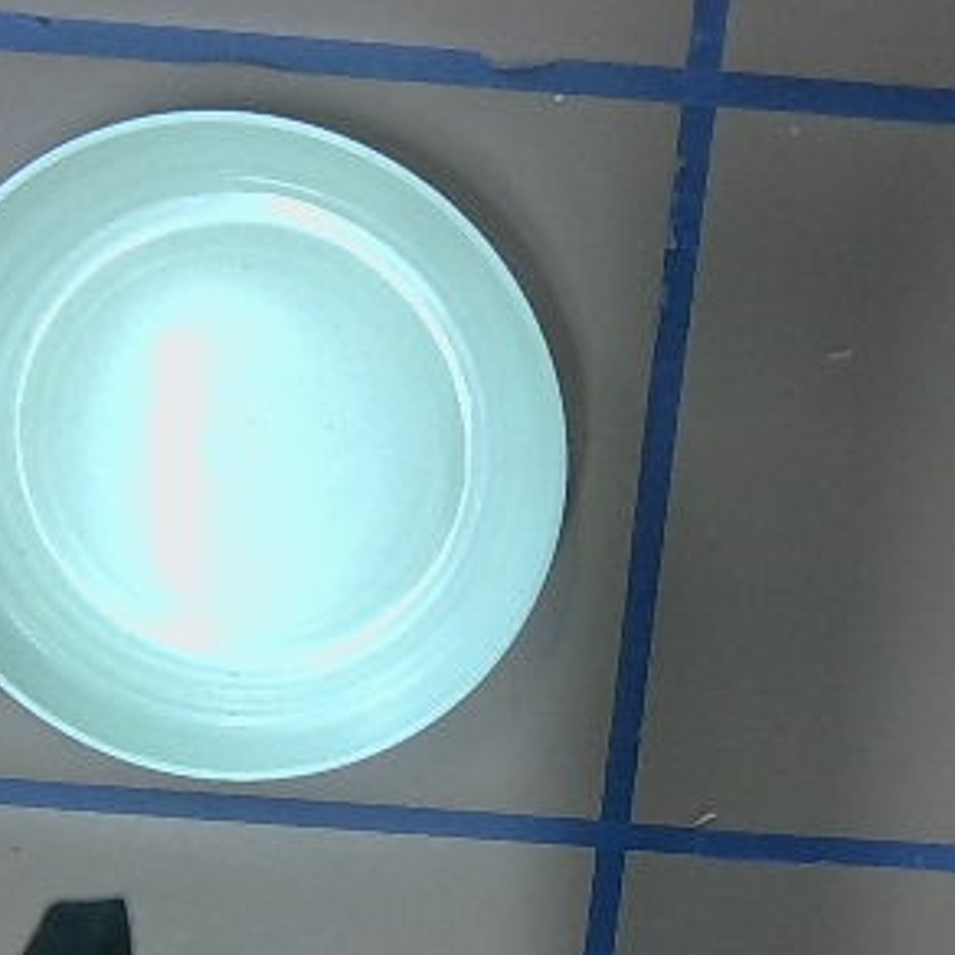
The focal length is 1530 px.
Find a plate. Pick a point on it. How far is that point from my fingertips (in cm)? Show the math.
Where the fingertips would meet: at (591, 925), depth ≈ 15.9 cm
Plate: at (227, 410), depth ≈ 45.7 cm
Ahead = object depth − fingertip depth = 45.7 − 15.9 = 29.8 cm
Right of the fingertips ≈ -8.7 cm
Down from the fingertips ≈ -8.2 cm
Distance = √(ahead² + right² + down²) = √(29.8² + (-8.7)² + (-8.2)²) = 32.1 cm
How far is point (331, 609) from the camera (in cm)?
47.4
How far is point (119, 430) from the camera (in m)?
0.459
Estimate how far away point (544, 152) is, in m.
0.443
